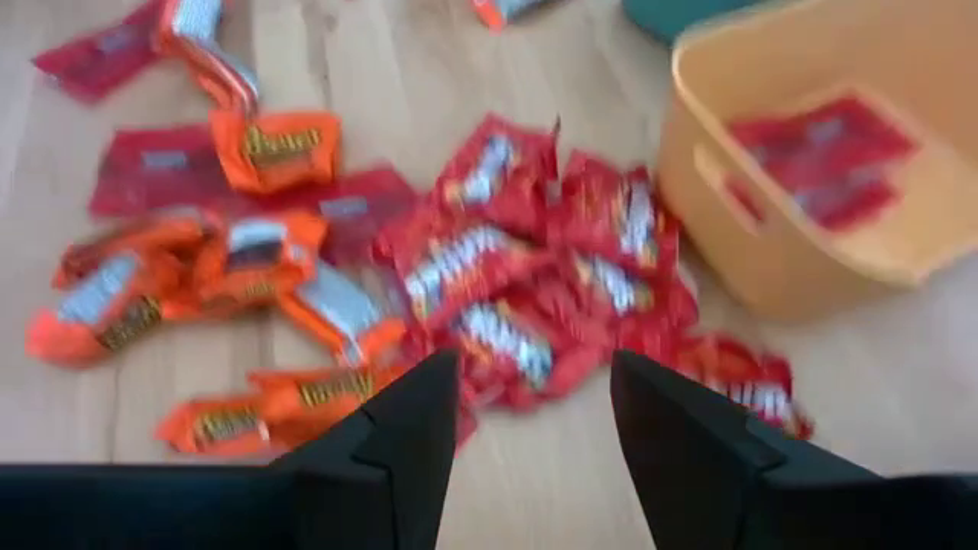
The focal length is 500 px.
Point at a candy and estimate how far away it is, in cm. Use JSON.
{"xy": [277, 147], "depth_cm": 27.9}
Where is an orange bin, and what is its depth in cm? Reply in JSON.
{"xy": [769, 61], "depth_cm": 27.3}
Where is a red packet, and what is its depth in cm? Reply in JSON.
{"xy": [89, 66], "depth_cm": 32.6}
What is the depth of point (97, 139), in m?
0.302
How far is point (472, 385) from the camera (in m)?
0.224
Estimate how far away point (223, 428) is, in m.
0.204
